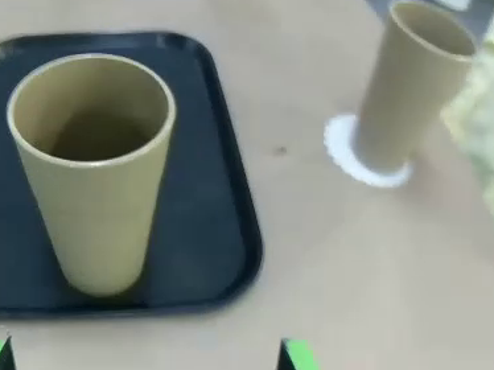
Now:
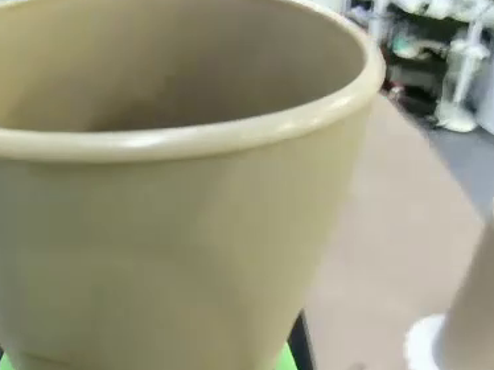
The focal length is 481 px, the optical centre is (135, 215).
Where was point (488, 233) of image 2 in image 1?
[389, 32]
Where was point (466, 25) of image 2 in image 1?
out of view
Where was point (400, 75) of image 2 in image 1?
out of view
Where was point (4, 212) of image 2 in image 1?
out of view
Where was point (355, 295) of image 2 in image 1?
[276, 92]
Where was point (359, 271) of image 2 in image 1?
[280, 74]
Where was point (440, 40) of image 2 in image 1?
out of view
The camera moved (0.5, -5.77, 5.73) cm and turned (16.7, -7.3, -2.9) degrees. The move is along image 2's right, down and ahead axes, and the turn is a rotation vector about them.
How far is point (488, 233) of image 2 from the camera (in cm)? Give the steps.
In image 1: (389, 32)
Lens distortion: too large to triangulate
Depth ≈ 28.2 cm
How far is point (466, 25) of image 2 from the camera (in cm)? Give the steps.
In image 1: out of view, so can't triangulate
Depth ≈ 224.7 cm
